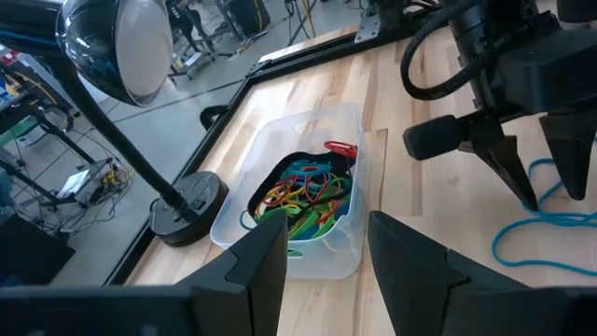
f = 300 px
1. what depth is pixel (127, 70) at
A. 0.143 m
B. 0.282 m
B.
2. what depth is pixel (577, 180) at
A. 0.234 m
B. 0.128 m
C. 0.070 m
A.
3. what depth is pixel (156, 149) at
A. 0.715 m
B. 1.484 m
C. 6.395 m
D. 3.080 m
D.
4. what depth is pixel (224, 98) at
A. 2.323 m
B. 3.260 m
B.
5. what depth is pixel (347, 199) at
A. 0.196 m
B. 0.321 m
B.
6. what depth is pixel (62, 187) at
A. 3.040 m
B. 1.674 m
A.
